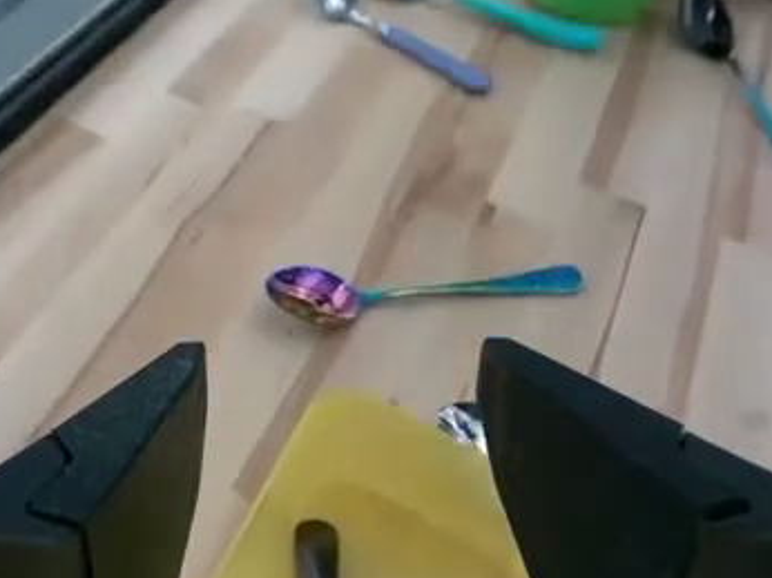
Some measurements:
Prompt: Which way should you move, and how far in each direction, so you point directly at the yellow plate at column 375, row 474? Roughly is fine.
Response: Right by 3 cm, down by 16 cm

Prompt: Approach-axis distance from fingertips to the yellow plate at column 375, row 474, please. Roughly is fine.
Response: 18 cm

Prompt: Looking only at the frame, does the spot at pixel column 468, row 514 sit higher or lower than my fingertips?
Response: Lower

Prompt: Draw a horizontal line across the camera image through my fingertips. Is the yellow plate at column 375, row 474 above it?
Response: No

